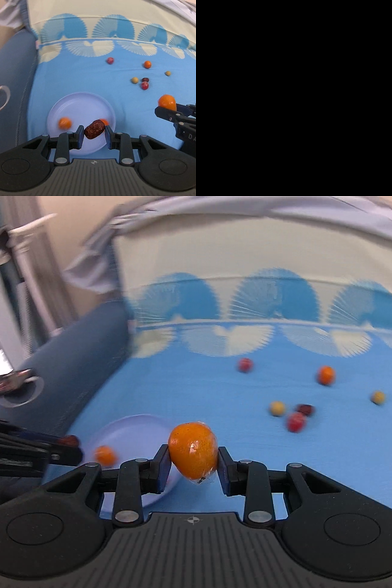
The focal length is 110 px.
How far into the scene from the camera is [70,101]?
0.36m

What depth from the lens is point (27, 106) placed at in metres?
0.33

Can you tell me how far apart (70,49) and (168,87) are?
0.52 meters

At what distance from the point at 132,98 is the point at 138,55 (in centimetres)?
29.9

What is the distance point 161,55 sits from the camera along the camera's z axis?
571mm

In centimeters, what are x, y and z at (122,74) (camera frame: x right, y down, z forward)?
(10.1, -10.0, 45.9)

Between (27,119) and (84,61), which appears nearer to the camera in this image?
(27,119)

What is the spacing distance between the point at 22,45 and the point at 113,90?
44.0cm

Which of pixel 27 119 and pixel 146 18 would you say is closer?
pixel 27 119

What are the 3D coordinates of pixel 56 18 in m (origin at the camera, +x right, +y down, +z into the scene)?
(-0.210, -0.415, 0.449)

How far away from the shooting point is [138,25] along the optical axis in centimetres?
55.9

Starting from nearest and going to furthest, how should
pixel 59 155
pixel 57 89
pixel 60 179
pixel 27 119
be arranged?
pixel 60 179
pixel 59 155
pixel 27 119
pixel 57 89

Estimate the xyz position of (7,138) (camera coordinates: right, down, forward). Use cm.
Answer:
(-22.4, 9.9, 19.5)

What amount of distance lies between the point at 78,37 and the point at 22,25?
370 millimetres

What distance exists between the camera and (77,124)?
0.32m

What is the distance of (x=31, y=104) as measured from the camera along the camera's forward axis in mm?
338

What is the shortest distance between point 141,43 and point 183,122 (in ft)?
2.21

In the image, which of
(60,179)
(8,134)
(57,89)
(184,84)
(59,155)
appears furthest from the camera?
(184,84)

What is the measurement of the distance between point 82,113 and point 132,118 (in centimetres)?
15.9

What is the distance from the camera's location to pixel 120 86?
0.42 m

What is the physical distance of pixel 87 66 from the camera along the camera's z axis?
481mm

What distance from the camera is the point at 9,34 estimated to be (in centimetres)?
55.0

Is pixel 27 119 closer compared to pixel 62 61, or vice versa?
pixel 27 119
